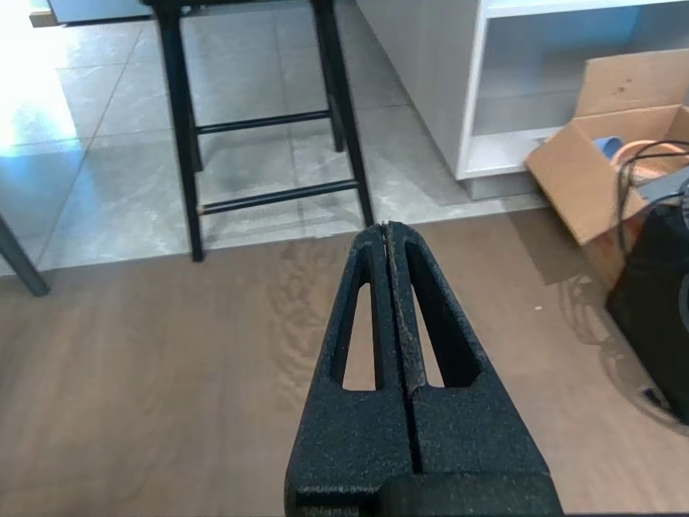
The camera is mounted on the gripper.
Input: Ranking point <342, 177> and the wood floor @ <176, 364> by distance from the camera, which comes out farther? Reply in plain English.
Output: I think point <342, 177>.
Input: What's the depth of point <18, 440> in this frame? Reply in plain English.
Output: Roughly 81.5 centimeters from the viewpoint.
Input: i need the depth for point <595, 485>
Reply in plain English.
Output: Roughly 72.7 centimeters from the viewpoint.
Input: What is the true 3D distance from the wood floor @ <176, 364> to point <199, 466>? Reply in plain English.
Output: About 20.8 centimeters.
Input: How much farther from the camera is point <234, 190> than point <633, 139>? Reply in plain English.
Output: Point <234, 190> sits 20.9 centimeters further back.
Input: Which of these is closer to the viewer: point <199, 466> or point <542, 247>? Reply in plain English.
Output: Point <199, 466>, I think.
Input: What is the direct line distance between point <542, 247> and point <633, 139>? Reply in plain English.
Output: They're about 31.4 centimeters apart.
